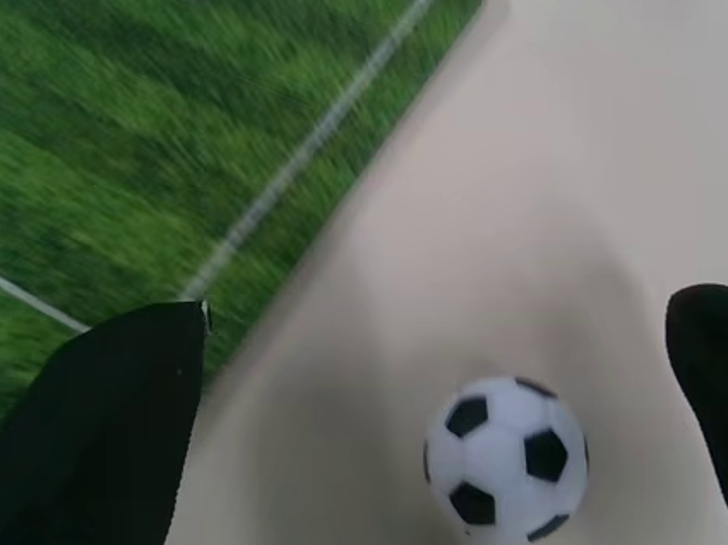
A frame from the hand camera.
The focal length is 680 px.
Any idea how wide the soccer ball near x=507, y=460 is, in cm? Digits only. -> 2.4
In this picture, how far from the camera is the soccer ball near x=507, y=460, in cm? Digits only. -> 9.6
